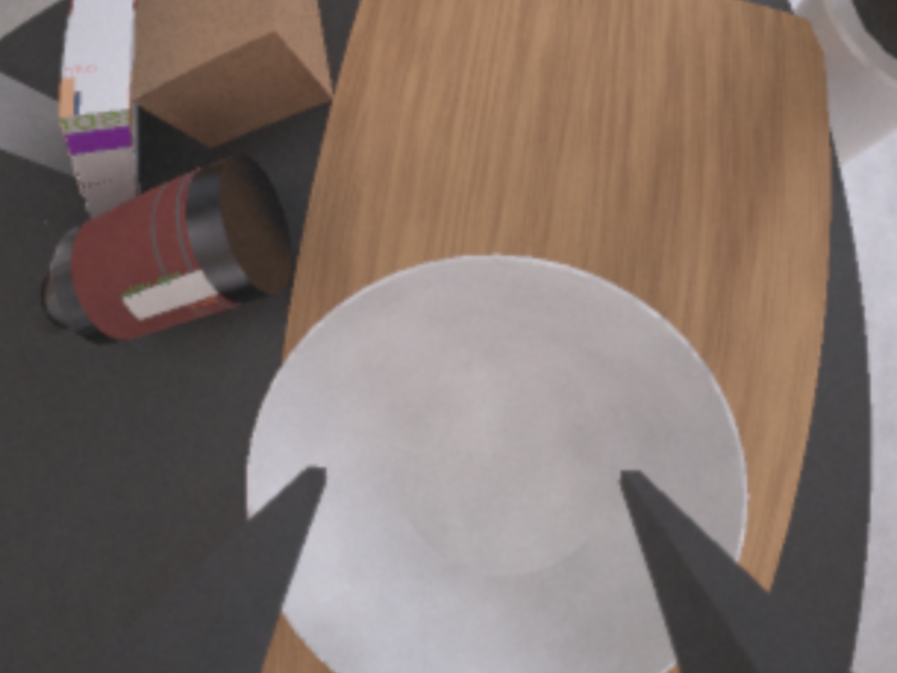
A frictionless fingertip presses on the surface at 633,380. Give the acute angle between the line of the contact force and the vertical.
approx. 59 deg
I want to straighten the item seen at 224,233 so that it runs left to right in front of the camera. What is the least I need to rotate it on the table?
approx. 13 deg
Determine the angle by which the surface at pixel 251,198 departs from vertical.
approx. 0 deg
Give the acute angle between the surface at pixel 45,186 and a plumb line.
approx. 0 deg
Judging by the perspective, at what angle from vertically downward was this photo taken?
approx. 10 deg
